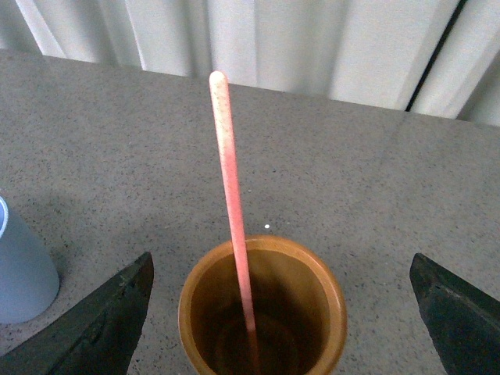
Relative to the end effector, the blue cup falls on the left.
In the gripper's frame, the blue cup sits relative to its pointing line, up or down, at ten centimetres down.
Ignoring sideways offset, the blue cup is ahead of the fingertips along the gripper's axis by nine centimetres.
